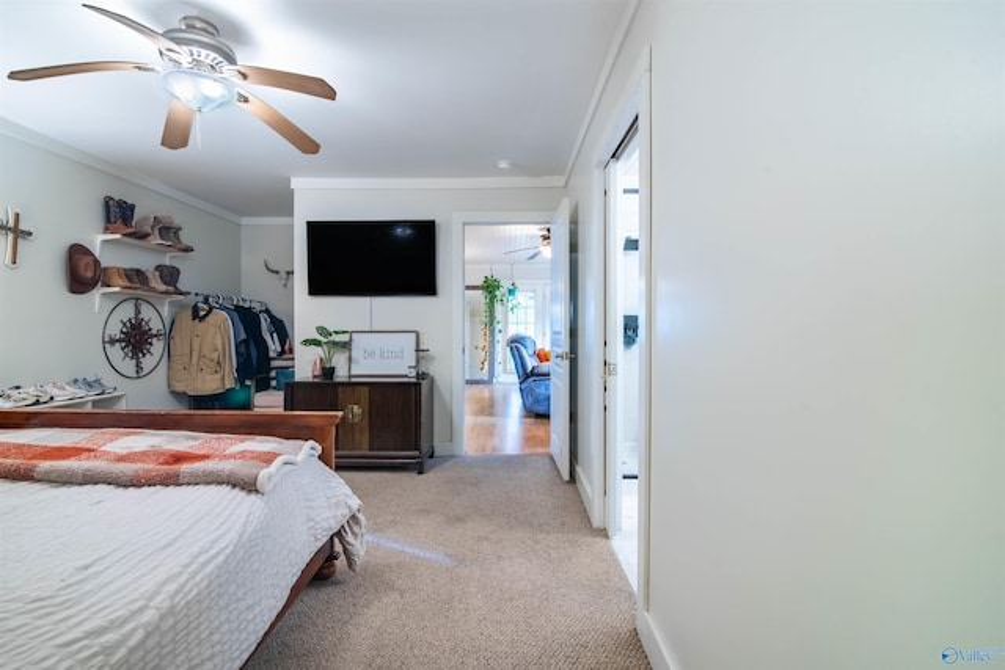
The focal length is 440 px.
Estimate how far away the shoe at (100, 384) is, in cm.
321.3
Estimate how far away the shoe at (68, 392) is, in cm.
285.5
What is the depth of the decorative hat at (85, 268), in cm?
314.1
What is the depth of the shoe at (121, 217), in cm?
336.9
